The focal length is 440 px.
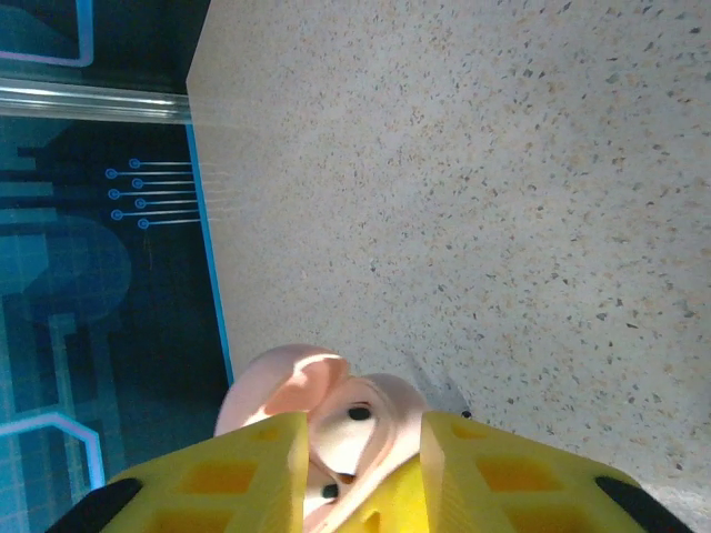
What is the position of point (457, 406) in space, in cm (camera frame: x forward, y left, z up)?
(26.3, -6.1, -8.3)

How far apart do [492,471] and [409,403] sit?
0.035 m

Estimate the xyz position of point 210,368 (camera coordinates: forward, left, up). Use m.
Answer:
(0.768, 0.259, -0.172)

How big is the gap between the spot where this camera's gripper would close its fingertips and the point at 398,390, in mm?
15

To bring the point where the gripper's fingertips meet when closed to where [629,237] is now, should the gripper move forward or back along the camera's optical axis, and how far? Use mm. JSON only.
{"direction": "forward", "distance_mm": 76}

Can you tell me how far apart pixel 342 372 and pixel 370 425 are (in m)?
0.015

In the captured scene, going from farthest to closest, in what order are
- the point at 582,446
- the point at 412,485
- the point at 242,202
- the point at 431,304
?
the point at 242,202
the point at 431,304
the point at 582,446
the point at 412,485

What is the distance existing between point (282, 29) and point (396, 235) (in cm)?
25.3

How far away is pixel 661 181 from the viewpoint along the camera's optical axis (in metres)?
0.157

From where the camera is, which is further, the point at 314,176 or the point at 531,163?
the point at 314,176

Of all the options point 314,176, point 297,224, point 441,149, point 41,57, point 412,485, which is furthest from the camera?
point 41,57

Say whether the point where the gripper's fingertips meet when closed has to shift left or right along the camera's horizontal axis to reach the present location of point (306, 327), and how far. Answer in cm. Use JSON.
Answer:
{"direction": "left", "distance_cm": 5.3}

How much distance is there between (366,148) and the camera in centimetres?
31.4

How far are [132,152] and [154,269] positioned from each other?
21.5cm

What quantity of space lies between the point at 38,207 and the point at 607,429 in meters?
0.809

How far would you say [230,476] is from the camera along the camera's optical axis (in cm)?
7.1

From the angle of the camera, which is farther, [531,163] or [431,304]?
[431,304]

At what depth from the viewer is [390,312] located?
31.2cm

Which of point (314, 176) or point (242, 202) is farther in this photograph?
point (242, 202)

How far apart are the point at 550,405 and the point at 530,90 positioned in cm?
14.8

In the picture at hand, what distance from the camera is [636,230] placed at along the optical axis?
0.547 feet

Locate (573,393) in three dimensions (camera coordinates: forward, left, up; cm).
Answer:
(19.6, -9.9, -5.6)

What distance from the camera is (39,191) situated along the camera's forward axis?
68.8cm

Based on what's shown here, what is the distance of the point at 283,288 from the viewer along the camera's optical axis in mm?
475

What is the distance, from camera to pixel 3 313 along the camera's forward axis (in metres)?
0.638

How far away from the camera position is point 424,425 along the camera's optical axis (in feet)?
0.282

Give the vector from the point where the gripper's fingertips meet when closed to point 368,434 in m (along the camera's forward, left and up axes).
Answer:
(0.004, -0.001, -0.002)
